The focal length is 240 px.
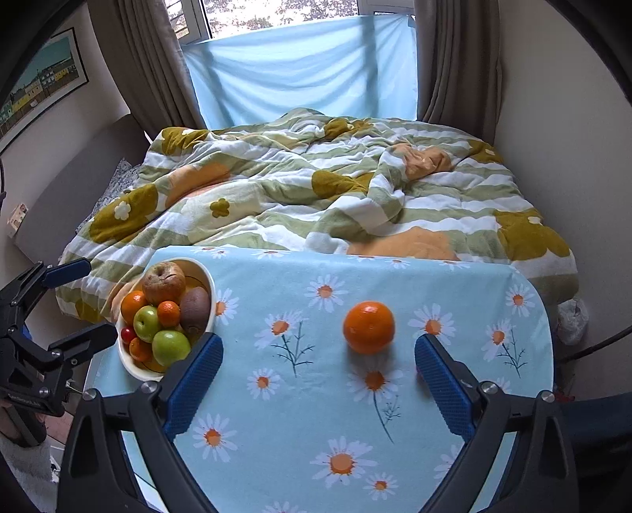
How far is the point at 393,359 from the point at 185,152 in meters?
1.033

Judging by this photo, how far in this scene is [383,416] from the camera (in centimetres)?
22.0

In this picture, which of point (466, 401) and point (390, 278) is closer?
point (466, 401)

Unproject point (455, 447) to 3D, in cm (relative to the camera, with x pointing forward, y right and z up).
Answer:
(18.0, 15.4, -19.7)

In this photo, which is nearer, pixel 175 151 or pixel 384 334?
pixel 384 334

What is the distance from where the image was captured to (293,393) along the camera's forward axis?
249mm

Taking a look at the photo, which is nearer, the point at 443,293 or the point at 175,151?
the point at 443,293

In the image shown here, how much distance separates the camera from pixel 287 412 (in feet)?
0.775

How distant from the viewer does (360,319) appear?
0.245m

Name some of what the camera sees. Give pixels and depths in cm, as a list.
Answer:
- brown apple (164, 282): 28.3 cm
- light blue daisy cloth (316, 414): 23.2 cm
- cream bowl (209, 284): 30.8 cm

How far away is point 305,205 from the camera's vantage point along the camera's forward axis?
2.291 feet

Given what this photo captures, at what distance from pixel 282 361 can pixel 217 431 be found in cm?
12.5

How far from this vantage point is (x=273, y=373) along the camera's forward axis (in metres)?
0.265

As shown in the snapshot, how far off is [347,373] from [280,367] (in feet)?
0.257

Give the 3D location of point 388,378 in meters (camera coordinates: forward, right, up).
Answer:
(0.244, 0.081, -0.122)

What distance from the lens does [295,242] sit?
582 millimetres

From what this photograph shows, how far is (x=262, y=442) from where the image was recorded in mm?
217

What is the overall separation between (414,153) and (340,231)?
0.493 m
